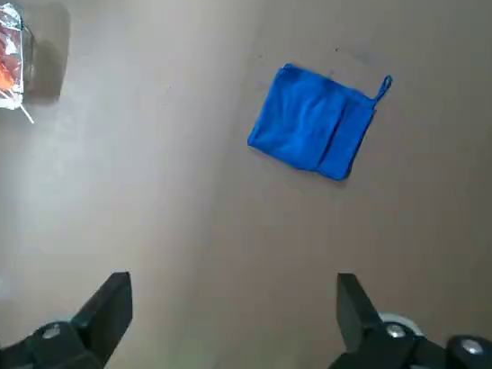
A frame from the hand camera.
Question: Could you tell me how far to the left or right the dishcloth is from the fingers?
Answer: right by 10.0cm

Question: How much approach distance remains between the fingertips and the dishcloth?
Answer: 41.8cm

